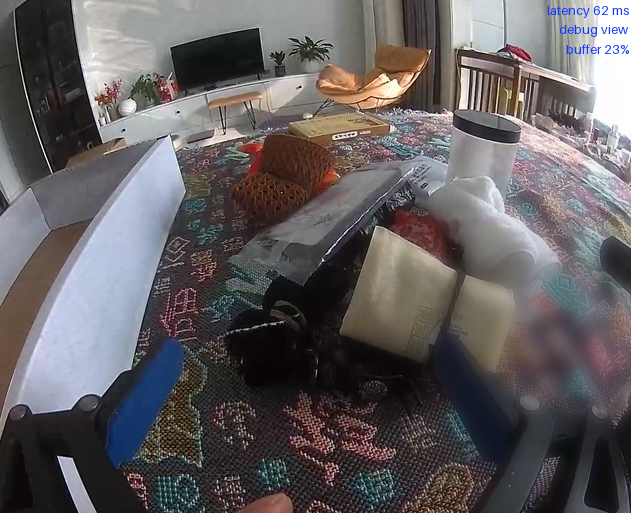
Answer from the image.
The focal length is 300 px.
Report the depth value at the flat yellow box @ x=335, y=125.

577 mm

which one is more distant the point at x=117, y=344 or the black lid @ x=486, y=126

the black lid @ x=486, y=126

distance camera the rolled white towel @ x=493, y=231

215 mm

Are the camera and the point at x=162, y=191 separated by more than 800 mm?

no

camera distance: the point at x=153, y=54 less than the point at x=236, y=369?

no

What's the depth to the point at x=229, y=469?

148 mm

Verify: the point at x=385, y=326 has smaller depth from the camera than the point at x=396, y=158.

yes

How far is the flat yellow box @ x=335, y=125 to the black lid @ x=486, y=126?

377 mm

